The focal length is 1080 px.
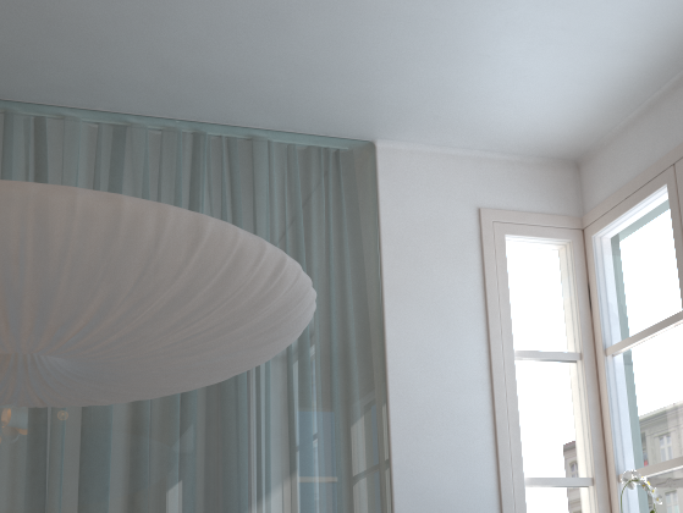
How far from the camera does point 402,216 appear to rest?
4482 mm

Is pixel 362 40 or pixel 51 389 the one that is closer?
pixel 51 389

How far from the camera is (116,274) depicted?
221 cm

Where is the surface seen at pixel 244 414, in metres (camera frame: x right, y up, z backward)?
(-0.36, -0.59, -4.00)

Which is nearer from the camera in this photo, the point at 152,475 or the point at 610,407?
the point at 152,475

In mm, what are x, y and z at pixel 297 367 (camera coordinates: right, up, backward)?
(-168, -424, -4123)

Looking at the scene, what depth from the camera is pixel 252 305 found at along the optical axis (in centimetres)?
248

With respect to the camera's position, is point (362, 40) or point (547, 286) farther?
point (547, 286)

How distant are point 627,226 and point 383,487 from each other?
120 ft

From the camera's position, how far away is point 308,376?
4.12 m

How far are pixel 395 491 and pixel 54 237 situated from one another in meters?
2.29

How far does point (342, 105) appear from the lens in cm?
427

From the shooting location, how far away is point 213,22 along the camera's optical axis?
3.70 meters

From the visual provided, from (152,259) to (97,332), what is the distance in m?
0.28

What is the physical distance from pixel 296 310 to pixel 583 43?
5.94 ft

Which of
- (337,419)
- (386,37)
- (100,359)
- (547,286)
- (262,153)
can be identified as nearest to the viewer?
(100,359)

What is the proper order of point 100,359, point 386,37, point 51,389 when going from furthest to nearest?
point 386,37, point 51,389, point 100,359

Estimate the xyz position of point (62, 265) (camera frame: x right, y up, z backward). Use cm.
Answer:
(-55, -2, -216)

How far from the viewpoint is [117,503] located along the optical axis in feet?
12.3

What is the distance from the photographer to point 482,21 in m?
3.73

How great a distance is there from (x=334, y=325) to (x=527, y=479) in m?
0.99

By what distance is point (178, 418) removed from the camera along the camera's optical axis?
3920mm

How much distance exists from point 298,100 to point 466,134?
76cm
